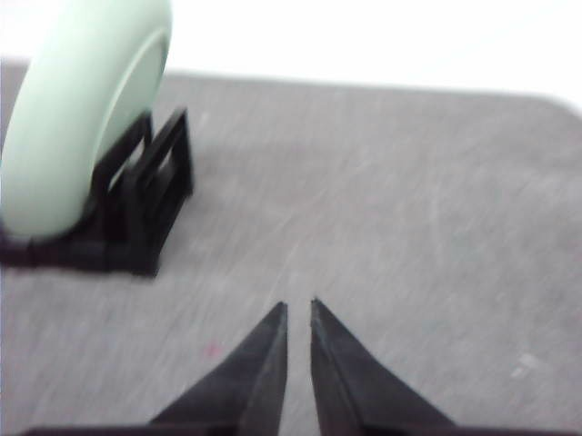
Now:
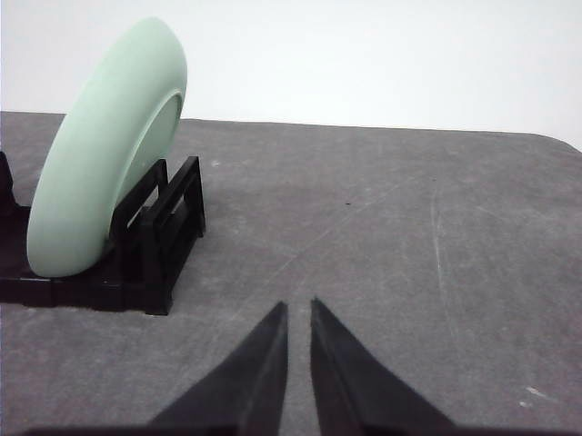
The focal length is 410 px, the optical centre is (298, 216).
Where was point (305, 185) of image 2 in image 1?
[299, 144]
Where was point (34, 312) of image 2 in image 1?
[13, 271]
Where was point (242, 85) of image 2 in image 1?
[233, 34]
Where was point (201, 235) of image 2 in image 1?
[190, 194]
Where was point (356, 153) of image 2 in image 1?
[353, 111]
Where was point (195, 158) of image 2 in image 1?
[183, 112]
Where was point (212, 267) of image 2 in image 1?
[202, 228]
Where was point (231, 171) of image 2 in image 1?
[221, 127]
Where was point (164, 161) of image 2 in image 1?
[148, 112]
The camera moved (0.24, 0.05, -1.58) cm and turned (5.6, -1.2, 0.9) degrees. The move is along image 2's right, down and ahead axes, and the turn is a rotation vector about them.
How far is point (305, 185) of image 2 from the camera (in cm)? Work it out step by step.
Match in image 1: (299, 144)
Lens distortion: small
With the camera's turn undone = (299, 144) rotated by (-5.6, 1.2, -0.9) degrees = (307, 185)
Parallax in x = 307 − 305 = 2 px, too small to triangulate
Estimated depth ≈ 49.9 cm
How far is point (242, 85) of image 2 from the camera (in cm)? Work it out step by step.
Match in image 1: (233, 34)
Lens distortion: small
With the camera's turn undone = (233, 34) rotated by (-5.6, 1.2, -0.9) degrees = (242, 82)
Parallax in y = 82 − 85 = -3 px, too small to triangulate
Estimated depth ≈ 68.7 cm
